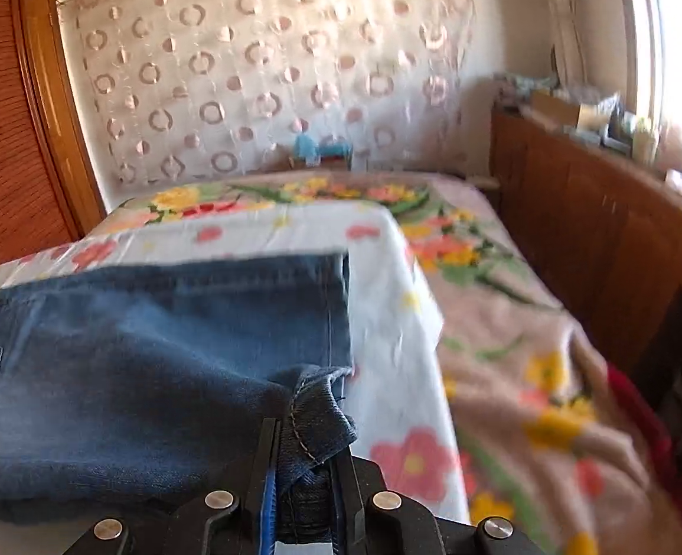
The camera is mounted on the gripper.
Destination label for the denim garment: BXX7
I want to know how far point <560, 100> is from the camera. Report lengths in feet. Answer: Its depth is about 4.3 feet.
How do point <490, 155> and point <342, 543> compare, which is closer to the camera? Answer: Point <342, 543>, it seems.
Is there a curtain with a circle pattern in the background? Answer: Yes, a light curtain with a pattern of circles hangs at the back.
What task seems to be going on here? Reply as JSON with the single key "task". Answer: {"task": "folding or handling a pair of jeans"}
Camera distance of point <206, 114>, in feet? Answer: Somewhere near 6.3 feet.
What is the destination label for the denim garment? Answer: BXX7
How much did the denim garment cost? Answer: Can't tell from the photo.
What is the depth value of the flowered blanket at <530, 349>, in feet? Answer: Depth: 1.8 feet.
